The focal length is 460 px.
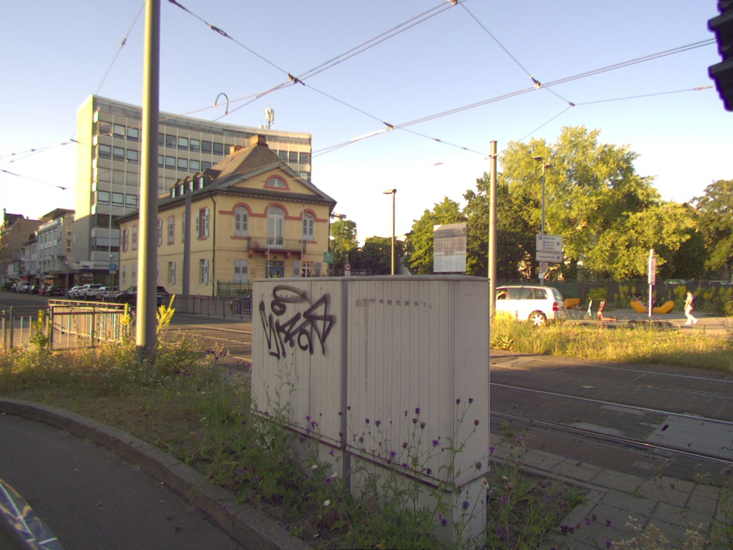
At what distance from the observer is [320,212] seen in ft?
132

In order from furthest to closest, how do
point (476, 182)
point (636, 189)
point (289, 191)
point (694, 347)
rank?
point (476, 182) → point (636, 189) → point (289, 191) → point (694, 347)

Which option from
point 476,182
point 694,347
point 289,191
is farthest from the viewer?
point 476,182

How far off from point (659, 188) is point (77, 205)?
8079 cm

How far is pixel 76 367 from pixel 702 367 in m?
10.8

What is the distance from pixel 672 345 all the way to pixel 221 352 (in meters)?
10.4

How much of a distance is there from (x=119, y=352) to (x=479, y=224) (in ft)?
189

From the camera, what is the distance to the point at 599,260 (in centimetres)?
5419

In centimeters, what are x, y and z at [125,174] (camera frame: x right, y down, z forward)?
(-3504, -1421, 6697)

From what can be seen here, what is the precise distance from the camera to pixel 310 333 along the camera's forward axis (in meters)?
14.5

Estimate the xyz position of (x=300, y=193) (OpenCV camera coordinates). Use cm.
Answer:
(-564, -681, 3931)

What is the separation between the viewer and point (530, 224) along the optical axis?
56.5 metres

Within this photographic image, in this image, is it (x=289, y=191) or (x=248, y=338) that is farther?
(x=289, y=191)

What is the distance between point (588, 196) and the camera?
5123cm

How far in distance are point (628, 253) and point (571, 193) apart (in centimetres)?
1004

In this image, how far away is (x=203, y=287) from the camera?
37.6 metres

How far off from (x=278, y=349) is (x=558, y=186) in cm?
4958

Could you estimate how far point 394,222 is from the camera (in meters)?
15.6

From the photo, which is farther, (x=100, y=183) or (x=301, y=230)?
(x=100, y=183)

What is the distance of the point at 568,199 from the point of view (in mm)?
52589

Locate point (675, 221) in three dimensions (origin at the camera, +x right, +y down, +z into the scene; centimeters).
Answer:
(3458, -590, 5071)

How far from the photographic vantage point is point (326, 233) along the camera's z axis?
4028 cm
